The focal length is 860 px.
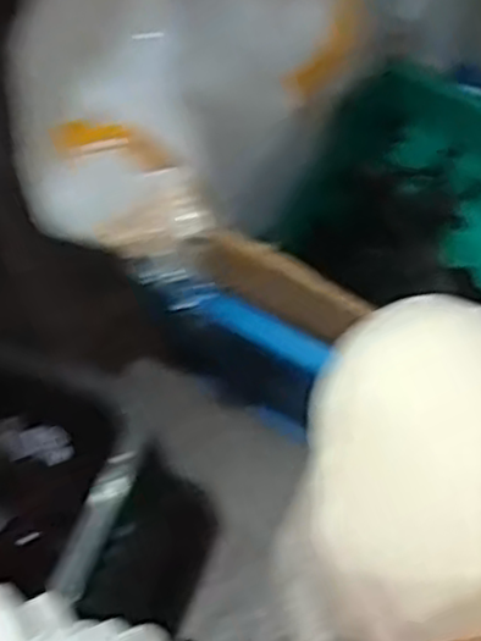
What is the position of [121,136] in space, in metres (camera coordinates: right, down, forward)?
(-0.078, -0.123, 0.608)

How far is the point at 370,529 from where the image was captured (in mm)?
430

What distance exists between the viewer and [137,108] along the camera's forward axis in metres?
0.613

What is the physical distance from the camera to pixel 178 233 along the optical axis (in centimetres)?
59.0

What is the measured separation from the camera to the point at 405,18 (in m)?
0.812

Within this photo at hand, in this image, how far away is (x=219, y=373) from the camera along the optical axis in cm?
80.8

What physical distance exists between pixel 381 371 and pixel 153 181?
244 millimetres

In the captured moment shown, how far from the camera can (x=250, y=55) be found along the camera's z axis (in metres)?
0.712

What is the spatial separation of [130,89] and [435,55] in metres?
0.480

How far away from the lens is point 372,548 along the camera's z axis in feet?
1.415

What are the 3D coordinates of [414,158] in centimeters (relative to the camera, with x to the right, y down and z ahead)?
(19.6, -18.0, 96.2)

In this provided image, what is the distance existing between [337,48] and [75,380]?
400mm

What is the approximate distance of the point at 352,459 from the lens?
433 millimetres

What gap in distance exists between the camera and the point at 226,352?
0.802 meters

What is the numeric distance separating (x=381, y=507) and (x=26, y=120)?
35.3 cm

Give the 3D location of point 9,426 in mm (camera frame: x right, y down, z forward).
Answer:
(-181, 86, 711)
